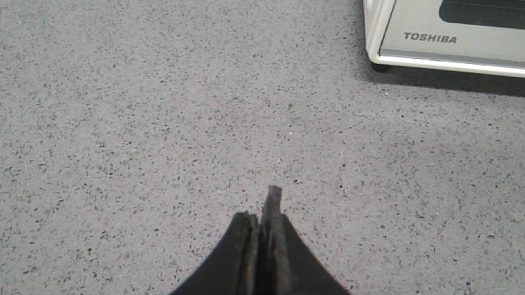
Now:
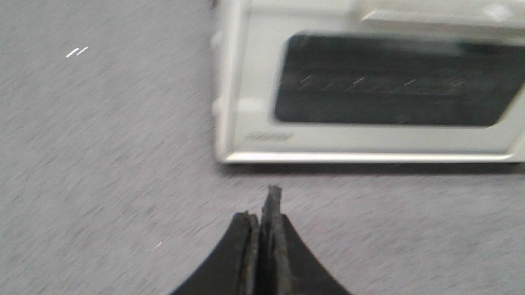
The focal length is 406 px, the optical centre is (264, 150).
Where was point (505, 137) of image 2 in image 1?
out of view
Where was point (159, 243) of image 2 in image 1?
[300, 139]
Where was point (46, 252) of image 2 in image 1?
[194, 130]
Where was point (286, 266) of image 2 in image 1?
on the gripper
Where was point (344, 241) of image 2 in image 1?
[508, 165]
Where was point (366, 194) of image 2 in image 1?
out of view
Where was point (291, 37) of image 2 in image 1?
out of view
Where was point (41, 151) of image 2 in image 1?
[186, 38]
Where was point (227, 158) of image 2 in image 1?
[379, 57]
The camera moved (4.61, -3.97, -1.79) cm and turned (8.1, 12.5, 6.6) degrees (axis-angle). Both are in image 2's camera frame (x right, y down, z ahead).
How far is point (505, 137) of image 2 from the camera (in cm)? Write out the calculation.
Match in image 1: out of view, so can't triangulate
Depth by eye: about 40.1 cm
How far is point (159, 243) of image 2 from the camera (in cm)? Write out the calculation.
Match in image 1: (300, 139)
Lens distortion: small
With the camera's turn undone = (300, 139) rotated by (-8.1, -12.5, -6.6) degrees = (213, 198)
Disparity in x = 213 - 159 = 54 px
Pixels from centre = 213 - 264 = -51 px
Depth = (focal length * move right - pixels from centre * move ahead) / disparity = (406 * 4.61 - (-51) * (-1.79)) / 54 = (1871.66 - 91.29) / 54 = 1780.37 / 54 = 33.0 cm
